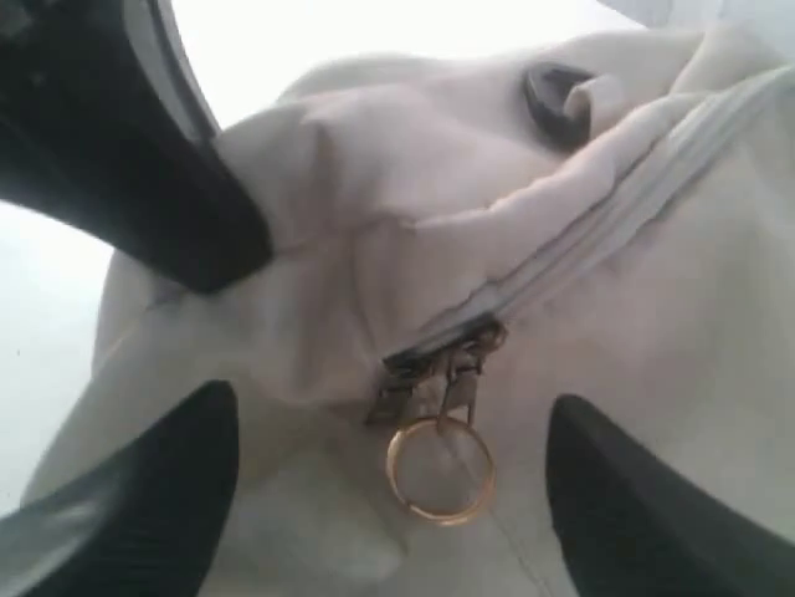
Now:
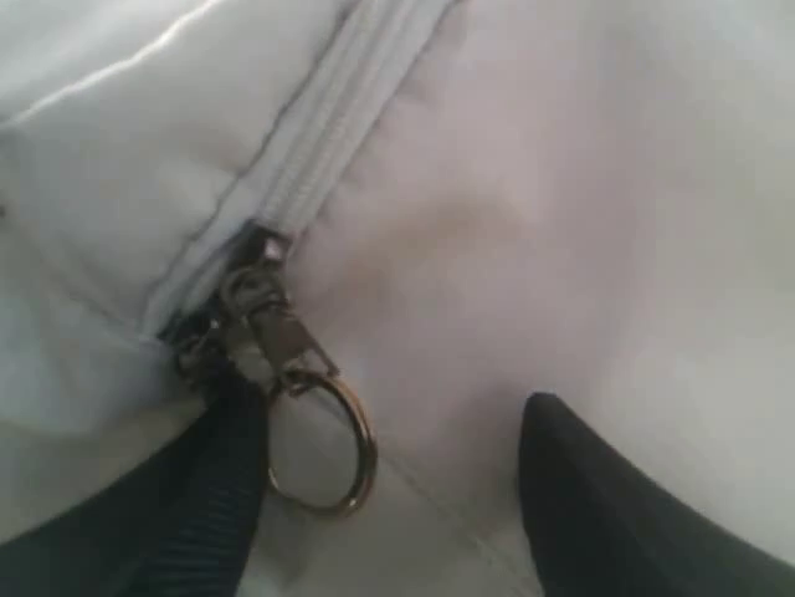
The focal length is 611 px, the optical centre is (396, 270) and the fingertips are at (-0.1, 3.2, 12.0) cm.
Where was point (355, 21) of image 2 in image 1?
[598, 213]
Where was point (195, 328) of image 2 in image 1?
[411, 365]
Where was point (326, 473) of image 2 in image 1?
[437, 493]
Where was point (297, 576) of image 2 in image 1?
[406, 554]
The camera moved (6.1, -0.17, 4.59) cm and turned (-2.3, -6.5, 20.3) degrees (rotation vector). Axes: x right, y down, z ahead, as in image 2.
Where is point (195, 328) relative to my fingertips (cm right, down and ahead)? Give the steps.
Same point in image 1: (411, 365)
Lens distortion: small
With the camera's turn undone = (411, 365) rotated by (2.3, 6.5, -20.3) degrees = (507, 318)
Shift in x = 507 − 195 = 312 px
Pixels from centre = 507 − 396 = 111 px
Depth = (focal length × move right − pixels from centre × move ahead) / shift = (611 × 6.1 − 111 × 4.59) / 312 = (3727.1 − 509.49) / 312 = 3217.61 / 312 = 10.3 cm
Right of the camera = (x − centre x) × depth / focal length = (195 − 396) × 10.3 / 611 = -3.4 cm
Down from the camera = (y − centre y) × depth / focal length = (328 − 270) × 10.3 / 611 = 1.0 cm
From the fingertips = (right, down, depth) − fingertips = (-3.4, 1.0, 10.3) − (-0.1, 3.2, 12.0) = (-3.3, -2.2, -1.7) cm
Would closing now pinch that exact spot? no
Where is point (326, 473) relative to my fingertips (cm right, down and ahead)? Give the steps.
Same point in image 1: (437, 493)
Lens distortion: small
With the camera's turn undone = (437, 493) rotated by (2.3, 6.5, -20.3) degrees = (577, 430)
Shift in x = 577 − 326 = 251 px
Pixels from centre = 577 − 396 = 181 px
Depth = (focal length × move right − pixels from centre × move ahead) / shift = (611 × 6.1 − 181 × 4.59) / 251 = (3727.1 − 830.79) / 251 = 2896.31 / 251 = 11.5 cm
Right of the camera = (x − centre x) × depth / focal length = (326 − 396) × 11.5 / 611 = -1.3 cm
Down from the camera = (y − centre y) × depth / focal length = (473 − 270) × 11.5 / 611 = 3.8 cm
From the fingertips = (right, down, depth) − fingertips = (-1.3, 3.8, 11.5) − (-0.1, 3.2, 12.0) = (-1.2, 0.6, -0.5) cm
Would closing now pinch that exact spot? yes
